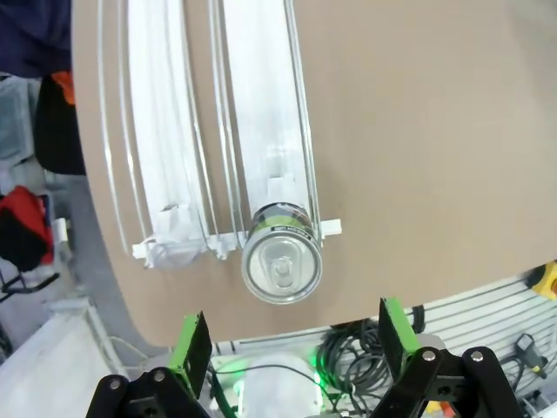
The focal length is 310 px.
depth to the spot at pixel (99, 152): 324 mm
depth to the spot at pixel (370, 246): 362 mm
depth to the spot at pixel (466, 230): 361 mm
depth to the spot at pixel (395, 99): 319 mm
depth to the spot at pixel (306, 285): 213 mm
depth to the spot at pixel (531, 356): 561 mm
